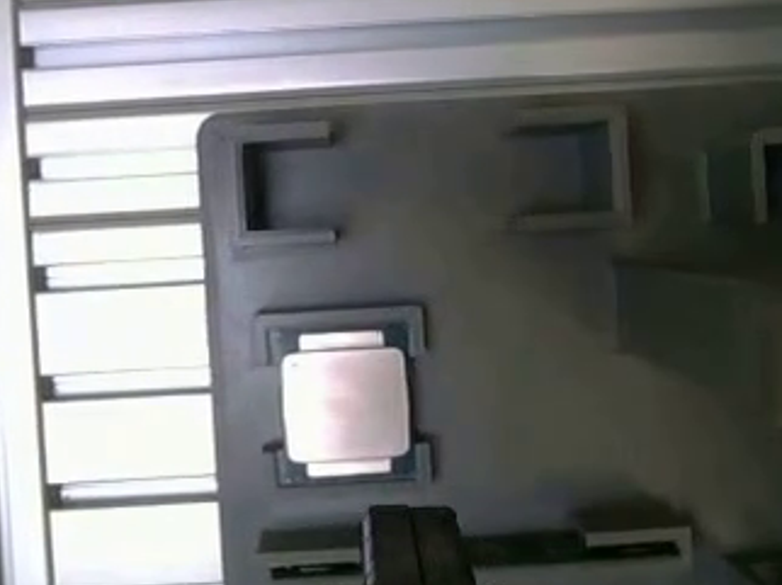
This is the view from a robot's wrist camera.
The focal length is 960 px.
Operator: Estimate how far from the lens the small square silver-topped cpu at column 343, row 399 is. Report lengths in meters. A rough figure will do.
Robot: 0.32 m
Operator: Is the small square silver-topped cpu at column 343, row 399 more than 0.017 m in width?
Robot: yes
